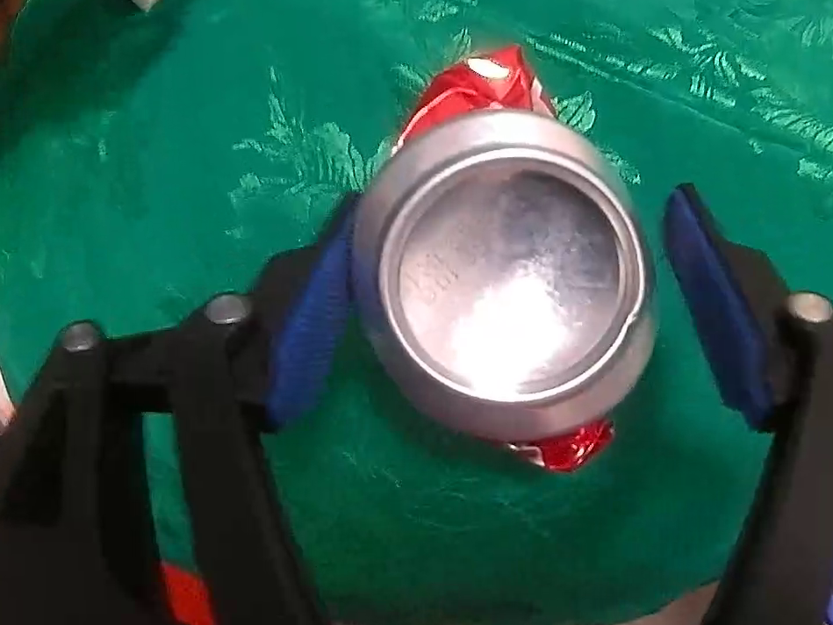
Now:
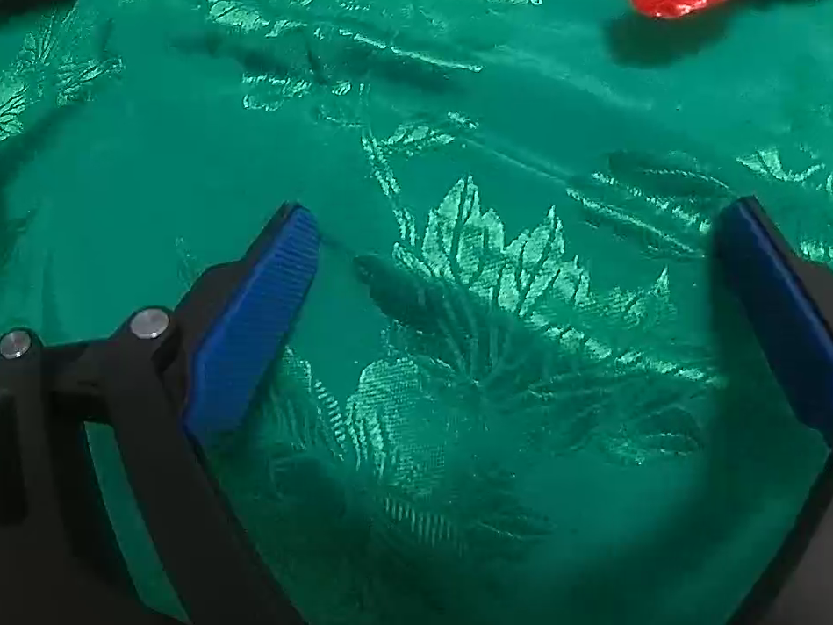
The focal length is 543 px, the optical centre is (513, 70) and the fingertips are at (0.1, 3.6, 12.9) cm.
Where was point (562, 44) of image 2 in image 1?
out of view
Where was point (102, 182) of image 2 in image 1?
[217, 37]
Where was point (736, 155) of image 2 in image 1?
[648, 28]
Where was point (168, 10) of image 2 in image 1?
out of view
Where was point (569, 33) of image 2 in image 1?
out of view
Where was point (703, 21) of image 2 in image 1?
out of view
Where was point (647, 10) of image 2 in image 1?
out of view
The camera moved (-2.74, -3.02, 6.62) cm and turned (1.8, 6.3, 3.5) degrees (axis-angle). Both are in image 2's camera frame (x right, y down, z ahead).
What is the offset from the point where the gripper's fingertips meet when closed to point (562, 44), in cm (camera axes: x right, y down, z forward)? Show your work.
In image 1: out of view, so can't triangulate
Estimated depth ≈ 14.5 cm
Right of the camera = (x - centre x) · depth / focal length = (562 - 513) · 14.5 / 543 = 1.3 cm
Down from the camera = (y - centre y) · depth / focal length = (44 - 70) · 14.5 / 543 = -0.7 cm
Offset = (right, down, depth) - fingertips = (1.3, -0.7, 14.5) - (0.1, 3.6, 12.9) = (1.2, -4.3, 1.6) cm
Would the fingertips close on that exact spot? no
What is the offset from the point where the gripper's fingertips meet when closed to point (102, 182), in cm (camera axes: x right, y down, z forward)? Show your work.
In image 1: (217, 37)
Lens distortion: too large to triangulate
Estimated depth ≈ 11.7 cm
Right of the camera ≈ -11.5 cm
Down from the camera ≈ 3.1 cm
Offset = (right, down, depth) - fingertips = (-11.5, 3.1, 11.7) - (0.1, 3.6, 12.9) = (-11.6, -0.5, -1.2) cm
Would the fingertips close on that exact spot? no
